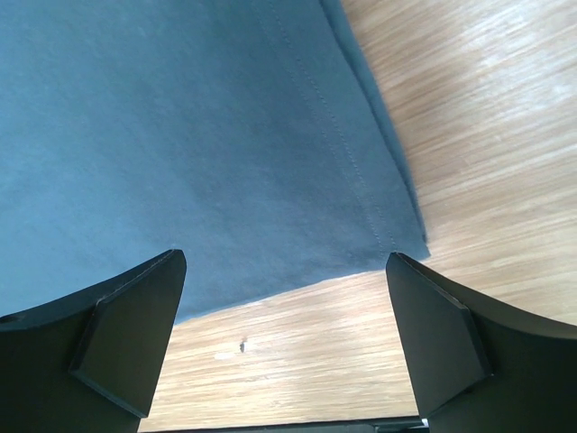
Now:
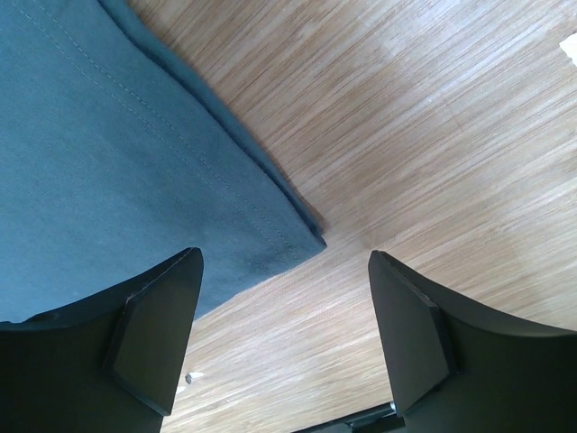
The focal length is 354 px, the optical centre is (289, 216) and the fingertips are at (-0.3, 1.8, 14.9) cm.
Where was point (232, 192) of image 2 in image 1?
[363, 187]
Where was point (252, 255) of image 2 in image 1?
[355, 248]
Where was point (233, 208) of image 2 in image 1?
[357, 202]
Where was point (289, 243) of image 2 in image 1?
[397, 245]
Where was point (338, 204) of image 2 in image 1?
[453, 220]
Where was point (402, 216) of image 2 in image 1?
[507, 245]
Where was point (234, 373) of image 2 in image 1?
[286, 353]
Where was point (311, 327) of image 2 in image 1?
[378, 327]
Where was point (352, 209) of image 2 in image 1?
[463, 228]
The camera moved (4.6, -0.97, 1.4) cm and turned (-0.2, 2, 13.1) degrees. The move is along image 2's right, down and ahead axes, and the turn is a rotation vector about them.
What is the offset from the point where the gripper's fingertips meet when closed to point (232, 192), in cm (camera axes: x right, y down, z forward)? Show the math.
Match in image 1: (363, 187)
Lens distortion: small
Corrected for the turn = (363, 187) rotated by (0.2, -2, -13.1) degrees = (342, 171)
Shift in x = 342 - 232 = 110 px
Pixels from centre = 342 - 289 = 53 px
Depth = (focal length * move right - pixels from centre * move ahead) / shift = (354 * 4.6 - 53 * 1.4) / 110 = (1628.4 - 74.2) / 110 = 1554.2 / 110 = 14.1 cm
Right of the camera = (x - centre x) * depth / focal length = (232 - 289) * 14.1 / 354 = -2.3 cm
Down from the camera = (y - centre y) * depth / focal length = (192 - 216) * 14.1 / 354 = -1.0 cm
Offset = (right, down, depth) - fingertips = (-2.3, -1.0, 14.1) - (-0.3, 1.8, 14.9) = (-2.0, -2.8, -0.8) cm
Between the fingers? no
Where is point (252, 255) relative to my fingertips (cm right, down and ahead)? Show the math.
Match in image 1: (355, 248)
Lens distortion: small
Corrected for the turn = (355, 248) rotated by (0.2, -2, -13.1) degrees = (348, 232)
Shift in x = 348 - 252 = 96 px
Pixels from centre = 348 - 289 = 59 px
Depth = (focal length * move right - pixels from centre * move ahead) / shift = (354 * 4.6 - 59 * 1.4) / 96 = (1628.4 - 82.6) / 96 = 1545.8 / 96 = 16.1 cm
Right of the camera = (x - centre x) * depth / focal length = (252 - 289) * 16.1 / 354 = -1.7 cm
Down from the camera = (y - centre y) * depth / focal length = (255 - 216) * 16.1 / 354 = 1.8 cm
Offset = (right, down, depth) - fingertips = (-1.7, 1.8, 16.1) - (-0.3, 1.8, 14.9) = (-1.4, 0.0, 1.2) cm
Between the fingers? maybe
